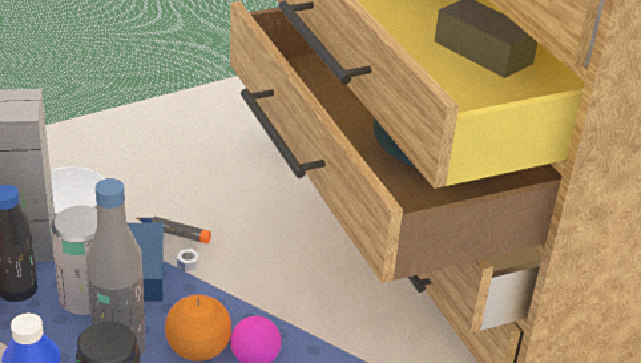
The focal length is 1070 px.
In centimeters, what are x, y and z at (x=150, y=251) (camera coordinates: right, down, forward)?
(-20.8, 8.7, 131.3)

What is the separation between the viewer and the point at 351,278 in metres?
1.358

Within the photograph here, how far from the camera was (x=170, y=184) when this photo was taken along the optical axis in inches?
58.58

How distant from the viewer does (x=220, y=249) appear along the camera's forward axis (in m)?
1.385

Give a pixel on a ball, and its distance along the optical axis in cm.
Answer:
(256, 341), 119.0 cm

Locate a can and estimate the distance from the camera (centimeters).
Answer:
[72,255], 120.9 centimeters

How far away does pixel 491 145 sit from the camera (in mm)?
980

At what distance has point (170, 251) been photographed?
137.4 centimetres

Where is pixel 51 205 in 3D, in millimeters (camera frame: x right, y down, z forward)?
(-340, 31, 1337)

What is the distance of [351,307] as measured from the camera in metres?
1.315

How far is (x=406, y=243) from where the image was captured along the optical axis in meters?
1.011

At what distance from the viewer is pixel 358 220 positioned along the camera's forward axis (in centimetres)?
104.8
